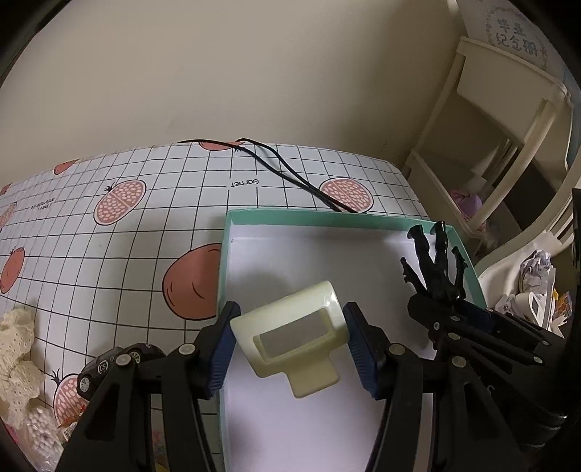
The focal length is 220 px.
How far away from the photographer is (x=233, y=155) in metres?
0.25

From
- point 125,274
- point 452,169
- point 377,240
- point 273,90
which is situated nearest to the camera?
point 125,274

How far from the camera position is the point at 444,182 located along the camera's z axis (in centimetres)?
40.4

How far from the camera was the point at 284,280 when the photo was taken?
0.542ft

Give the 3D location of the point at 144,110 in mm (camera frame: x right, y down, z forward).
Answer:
(-236, -225, 252)

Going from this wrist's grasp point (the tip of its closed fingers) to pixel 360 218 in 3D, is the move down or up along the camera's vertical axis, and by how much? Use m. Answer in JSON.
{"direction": "up", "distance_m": 0.062}

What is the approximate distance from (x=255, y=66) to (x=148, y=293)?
1.036 feet

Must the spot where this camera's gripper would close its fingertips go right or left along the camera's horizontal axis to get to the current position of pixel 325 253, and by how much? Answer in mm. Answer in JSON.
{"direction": "right", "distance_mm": 30}

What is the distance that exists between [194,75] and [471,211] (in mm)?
504

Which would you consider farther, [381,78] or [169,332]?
[381,78]

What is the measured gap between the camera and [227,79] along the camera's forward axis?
24.8 centimetres

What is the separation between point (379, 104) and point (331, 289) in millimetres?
355

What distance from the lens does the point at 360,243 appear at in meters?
0.20

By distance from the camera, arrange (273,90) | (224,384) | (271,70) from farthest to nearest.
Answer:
1. (273,90)
2. (271,70)
3. (224,384)

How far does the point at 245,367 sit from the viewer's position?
125 mm

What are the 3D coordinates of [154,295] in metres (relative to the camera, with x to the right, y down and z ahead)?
(-0.101, 0.034, 0.143)

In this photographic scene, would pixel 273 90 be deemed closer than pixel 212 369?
No

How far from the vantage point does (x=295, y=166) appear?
257 mm

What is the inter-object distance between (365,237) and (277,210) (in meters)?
0.09

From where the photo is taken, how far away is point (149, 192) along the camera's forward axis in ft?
0.65

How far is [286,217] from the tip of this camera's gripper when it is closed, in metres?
0.07

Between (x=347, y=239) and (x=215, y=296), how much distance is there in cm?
12.0

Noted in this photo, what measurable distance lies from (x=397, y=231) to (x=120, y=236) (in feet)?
0.86

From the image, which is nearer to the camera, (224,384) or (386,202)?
(224,384)

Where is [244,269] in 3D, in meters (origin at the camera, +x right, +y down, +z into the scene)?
(-0.034, 0.015, 0.164)

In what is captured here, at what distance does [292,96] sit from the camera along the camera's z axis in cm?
28.4

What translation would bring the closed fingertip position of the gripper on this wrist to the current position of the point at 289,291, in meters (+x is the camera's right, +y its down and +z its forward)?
(0.000, -0.005, 0.030)
